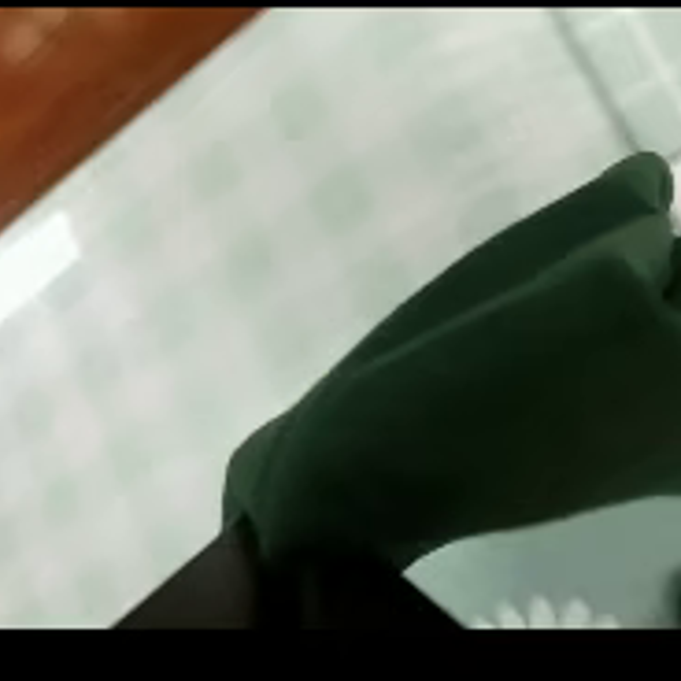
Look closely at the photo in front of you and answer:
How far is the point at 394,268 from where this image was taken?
568 mm

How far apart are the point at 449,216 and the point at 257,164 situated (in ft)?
0.487

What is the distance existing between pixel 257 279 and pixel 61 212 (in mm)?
189

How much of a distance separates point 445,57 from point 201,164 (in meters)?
0.191

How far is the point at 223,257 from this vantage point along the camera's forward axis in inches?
24.59

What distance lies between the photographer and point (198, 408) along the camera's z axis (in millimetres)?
626

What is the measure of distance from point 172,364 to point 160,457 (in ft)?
0.234

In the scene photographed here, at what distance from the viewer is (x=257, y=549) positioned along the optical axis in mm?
164

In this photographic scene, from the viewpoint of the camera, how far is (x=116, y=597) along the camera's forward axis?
0.644 m

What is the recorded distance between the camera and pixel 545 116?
53.3cm

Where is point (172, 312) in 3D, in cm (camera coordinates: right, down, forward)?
(-12.8, -2.1, 63.9)

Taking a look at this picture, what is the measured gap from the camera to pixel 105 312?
66.3 cm

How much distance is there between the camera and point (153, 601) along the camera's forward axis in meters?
0.137

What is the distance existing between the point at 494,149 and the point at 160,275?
0.264m

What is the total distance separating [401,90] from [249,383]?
0.741 ft

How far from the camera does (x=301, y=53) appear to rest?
597 mm

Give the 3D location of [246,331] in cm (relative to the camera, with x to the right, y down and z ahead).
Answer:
(-6.9, -0.7, 61.3)

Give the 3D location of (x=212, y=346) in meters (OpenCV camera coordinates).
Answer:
(-0.095, 0.004, 0.624)
